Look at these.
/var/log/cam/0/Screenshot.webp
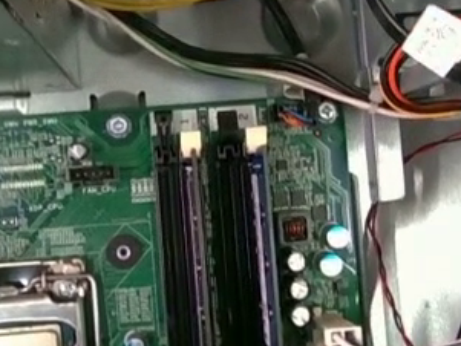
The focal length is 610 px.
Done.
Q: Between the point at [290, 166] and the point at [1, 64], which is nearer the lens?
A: point at [1, 64]
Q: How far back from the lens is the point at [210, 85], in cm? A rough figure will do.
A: 22
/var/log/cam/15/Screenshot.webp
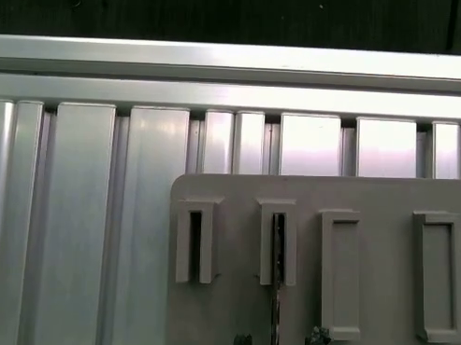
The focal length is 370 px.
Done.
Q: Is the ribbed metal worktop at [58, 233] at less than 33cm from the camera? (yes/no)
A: Yes.
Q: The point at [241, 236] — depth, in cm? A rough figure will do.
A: 18
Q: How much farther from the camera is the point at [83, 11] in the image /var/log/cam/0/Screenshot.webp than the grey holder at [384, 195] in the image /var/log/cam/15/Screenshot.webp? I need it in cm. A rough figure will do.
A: 4
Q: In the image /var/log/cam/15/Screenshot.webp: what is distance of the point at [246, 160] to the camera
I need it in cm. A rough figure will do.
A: 19
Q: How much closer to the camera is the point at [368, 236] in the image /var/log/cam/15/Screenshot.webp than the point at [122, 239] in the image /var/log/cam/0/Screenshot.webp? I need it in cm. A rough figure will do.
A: 3
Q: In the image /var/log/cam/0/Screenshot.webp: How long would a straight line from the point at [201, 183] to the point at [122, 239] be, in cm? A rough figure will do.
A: 3
